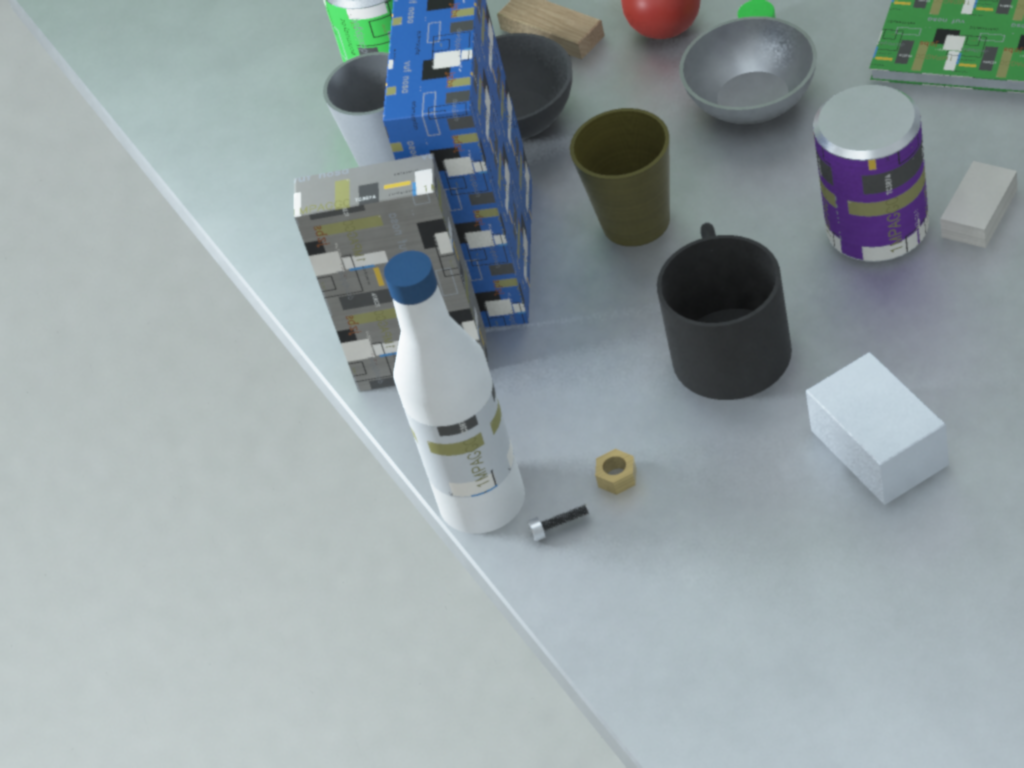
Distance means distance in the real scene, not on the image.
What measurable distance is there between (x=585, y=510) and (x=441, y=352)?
174mm

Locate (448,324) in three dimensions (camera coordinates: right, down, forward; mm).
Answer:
(-40, -37, 1461)

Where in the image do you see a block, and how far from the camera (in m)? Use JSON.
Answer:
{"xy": [979, 204], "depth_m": 1.665}

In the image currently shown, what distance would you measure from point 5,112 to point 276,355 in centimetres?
67.3

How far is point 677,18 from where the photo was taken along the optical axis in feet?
6.030

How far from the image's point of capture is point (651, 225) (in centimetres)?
171.4

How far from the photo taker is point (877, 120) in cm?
160.9

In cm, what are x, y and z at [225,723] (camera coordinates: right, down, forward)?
(-30.6, 36.3, 249.6)

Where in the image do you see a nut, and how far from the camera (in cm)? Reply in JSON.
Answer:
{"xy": [611, 464], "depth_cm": 159.1}

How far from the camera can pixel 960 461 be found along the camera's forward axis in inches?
60.79

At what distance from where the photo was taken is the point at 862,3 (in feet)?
6.091

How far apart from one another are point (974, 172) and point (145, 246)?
5.080ft

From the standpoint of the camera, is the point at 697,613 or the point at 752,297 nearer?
the point at 697,613

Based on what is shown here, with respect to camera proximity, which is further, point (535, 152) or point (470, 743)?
point (470, 743)

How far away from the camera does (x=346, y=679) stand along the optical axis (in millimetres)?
2504

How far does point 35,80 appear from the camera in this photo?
10.742 feet

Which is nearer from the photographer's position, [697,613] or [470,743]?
[697,613]

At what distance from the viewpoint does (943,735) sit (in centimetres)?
141.3

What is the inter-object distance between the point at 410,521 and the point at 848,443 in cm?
115.3
